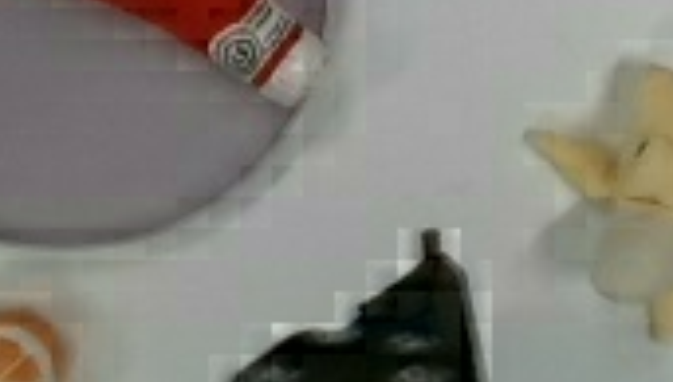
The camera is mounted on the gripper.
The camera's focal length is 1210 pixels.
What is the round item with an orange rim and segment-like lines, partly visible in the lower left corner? It appears to be an orange slice.
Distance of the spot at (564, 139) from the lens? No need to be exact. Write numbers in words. Fifty-seven centimetres
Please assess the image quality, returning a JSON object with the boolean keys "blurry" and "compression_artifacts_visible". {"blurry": true, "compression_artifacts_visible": true}
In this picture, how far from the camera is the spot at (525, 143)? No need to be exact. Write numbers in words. Fifty-seven centimetres
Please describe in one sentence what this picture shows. The picture shows a pale surface bearing a round grey item with a red and white object on it, a dark object at the bottom, a pale yellow irregular object at the right, and part of an orange round object at the lower left.
